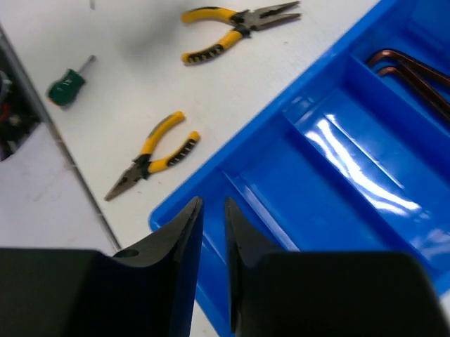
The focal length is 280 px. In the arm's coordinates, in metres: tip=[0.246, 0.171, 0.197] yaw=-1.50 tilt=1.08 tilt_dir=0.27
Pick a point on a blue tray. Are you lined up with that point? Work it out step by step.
Blue tray: at (356, 135)
Spot straight below the gripper: (272, 210)
Offset right in the image ≈ 0.094 m
Offset up in the image ≈ 0.081 m
Image right, in the arm's axes = (cos(yaw), sin(yaw)) = (cos(-1.50), sin(-1.50)) = (0.071, -0.997)
Image up, in the arm's axes = (-sin(yaw), cos(yaw)) = (0.997, 0.071)
Move = offset right · image right + offset up · image up = 0.094 · (0.071, -0.997) + 0.081 · (0.997, 0.071) = (0.087, -0.088) m
Target = tip + move = (0.246, 0.171) + (0.087, -0.088) = (0.333, 0.083) m
Length of the move = √(0.087² + (-0.088)²) = 0.124 m
Lined up (within 0.02 m)? 0.124 ≥ 0.02, so no
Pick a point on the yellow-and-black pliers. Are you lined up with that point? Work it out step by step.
Yellow-and-black pliers: at (263, 17)
Spot straight below the gripper: (272, 210)
Offset right in the image ≈ -0.005 m
Offset up in the image ≈ 0.241 m
Image right, in the arm's axes = (cos(yaw), sin(yaw)) = (cos(-1.50), sin(-1.50)) = (0.071, -0.997)
Image up, in the arm's axes = (-sin(yaw), cos(yaw)) = (0.997, 0.071)
Move = offset right · image right + offset up · image up = -0.005 · (0.071, -0.997) + 0.241 · (0.997, 0.071) = (0.240, 0.022) m
Target = tip + move = (0.246, 0.171) + (0.240, 0.022) = (0.486, 0.193) m
Length of the move = √(0.240² + 0.022²) = 0.241 m
Lined up (within 0.02 m)? 0.241 ≥ 0.02, so no
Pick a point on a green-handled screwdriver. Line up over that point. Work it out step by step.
Green-handled screwdriver: at (63, 91)
Spot straight below the gripper: (272, 210)
Offset right in the image ≈ -0.313 m
Offset up in the image ≈ 0.179 m
Image right, in the arm's axes = (cos(yaw), sin(yaw)) = (cos(-1.50), sin(-1.50)) = (0.071, -0.997)
Image up, in the arm's axes = (-sin(yaw), cos(yaw)) = (0.997, 0.071)
Move = offset right · image right + offset up · image up = -0.313 · (0.071, -0.997) + 0.179 · (0.997, 0.071) = (0.156, 0.325) m
Target = tip + move = (0.246, 0.171) + (0.156, 0.325) = (0.402, 0.496) m
Length of the move = √(0.156² + 0.325²) = 0.361 m
Lined up to begin with (within 0.02 m)? 0.361 ≥ 0.02, so no
